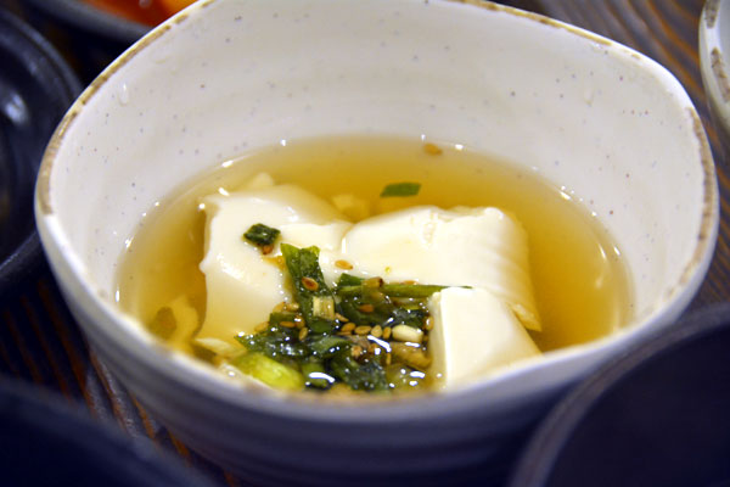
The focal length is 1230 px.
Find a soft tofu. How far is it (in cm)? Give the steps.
Pixel: (448, 252)
Endpoints: (348, 233), (528, 269)
Span in pixels = sqrt((528 - 348)^2 + (269 - 233)^2) = 184 px
Real span ≈ 3.5 cm
Distance = focal length * real span / span in pixels = 1230 * 3.5 / 184 = 23.4 cm
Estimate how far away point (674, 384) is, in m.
0.181
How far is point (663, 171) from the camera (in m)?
0.217
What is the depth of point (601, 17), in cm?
29.0
